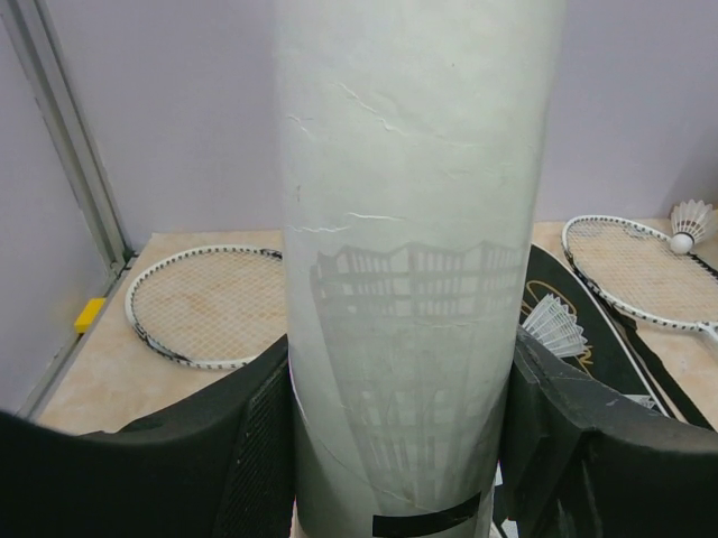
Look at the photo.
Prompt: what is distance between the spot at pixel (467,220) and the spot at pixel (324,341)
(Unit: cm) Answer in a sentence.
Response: The spot at pixel (324,341) lies at a distance from the spot at pixel (467,220) of about 3.6 cm.

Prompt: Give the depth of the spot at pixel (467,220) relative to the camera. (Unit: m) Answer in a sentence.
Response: The spot at pixel (467,220) is at a depth of 0.084 m.

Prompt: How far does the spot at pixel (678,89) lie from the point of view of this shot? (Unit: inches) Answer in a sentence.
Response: The camera sees the spot at pixel (678,89) at a depth of 23.2 in.

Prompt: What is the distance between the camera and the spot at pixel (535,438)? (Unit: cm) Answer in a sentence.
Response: The range from the camera to the spot at pixel (535,438) is 8.4 cm.

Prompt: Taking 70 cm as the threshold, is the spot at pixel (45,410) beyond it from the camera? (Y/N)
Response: N

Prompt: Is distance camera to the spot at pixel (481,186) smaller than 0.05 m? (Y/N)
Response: N

